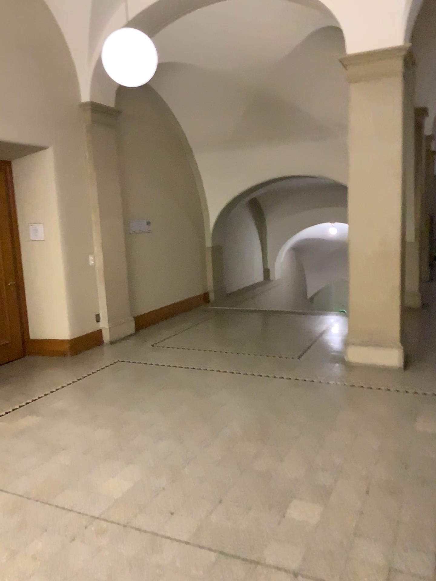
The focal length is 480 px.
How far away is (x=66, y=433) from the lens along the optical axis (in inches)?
153

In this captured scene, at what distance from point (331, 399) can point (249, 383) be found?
2.86 ft

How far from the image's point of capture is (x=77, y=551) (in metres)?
2.51

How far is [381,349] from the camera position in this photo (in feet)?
16.2

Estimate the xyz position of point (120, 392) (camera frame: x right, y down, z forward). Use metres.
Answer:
(-0.96, 1.07, 4.76)

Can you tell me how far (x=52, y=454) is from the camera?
3568 mm

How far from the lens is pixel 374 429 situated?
3.73 meters

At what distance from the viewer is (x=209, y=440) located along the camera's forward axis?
12.1 ft

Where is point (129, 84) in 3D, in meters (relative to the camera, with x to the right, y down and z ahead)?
(-0.80, -1.83, 4.40)

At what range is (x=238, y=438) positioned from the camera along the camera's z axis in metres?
3.70

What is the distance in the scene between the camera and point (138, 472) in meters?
3.27

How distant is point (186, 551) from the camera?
2475 millimetres

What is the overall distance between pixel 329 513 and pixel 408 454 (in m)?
0.93

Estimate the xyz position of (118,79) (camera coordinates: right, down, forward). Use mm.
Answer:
(-895, -1853, 4355)

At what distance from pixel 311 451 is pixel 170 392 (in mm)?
1708

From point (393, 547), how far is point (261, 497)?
79cm
